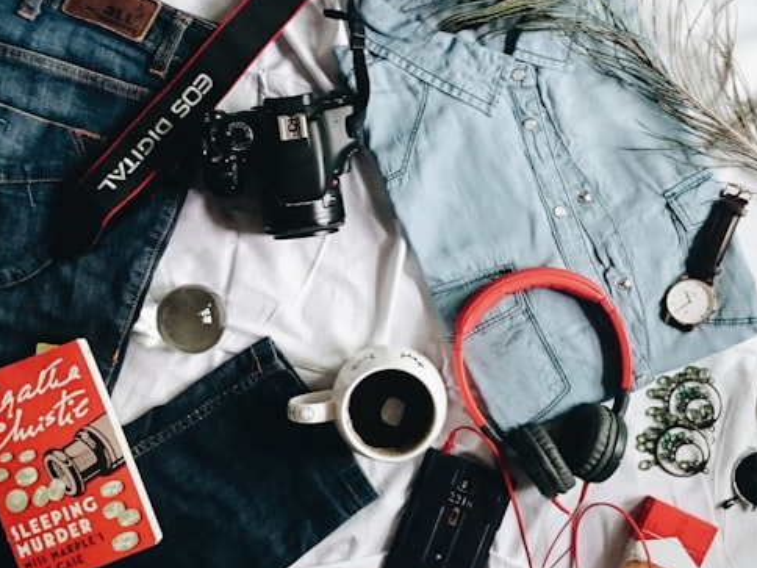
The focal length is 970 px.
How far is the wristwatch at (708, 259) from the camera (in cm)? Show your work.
Edges: (746, 196), (676, 329)
Real size ≈ 17.2 cm
Size in pixels = √((746 - 676)² + (329 - 196)²) = 150 px
Depth = focal length · real size / size in pixels = 970 · 17.2 / 150 = 111.2 cm
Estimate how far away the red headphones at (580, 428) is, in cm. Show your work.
Edges: (548, 267), (548, 498)
Real size ≈ 25.8 cm
Size in pixels = 498 - 267 = 231 px
Depth = focal length · real size / size in pixels = 970 · 25.8 / 231 = 108.3 cm
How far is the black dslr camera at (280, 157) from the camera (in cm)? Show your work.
Edges: (202, 149), (357, 149)
Real size ≈ 16.8 cm
Size in pixels = 357 - 202 = 155 px
Depth = focal length · real size / size in pixels = 970 · 16.8 / 155 = 105.1 cm
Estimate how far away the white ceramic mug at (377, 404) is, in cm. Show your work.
Edges: (287, 407), (448, 406)
Real size ≈ 17.7 cm
Size in pixels = √((448 - 287)² + (407 - 406)²) = 161 px
Depth = focal length · real size / size in pixels = 970 · 17.7 / 161 = 106.6 cm
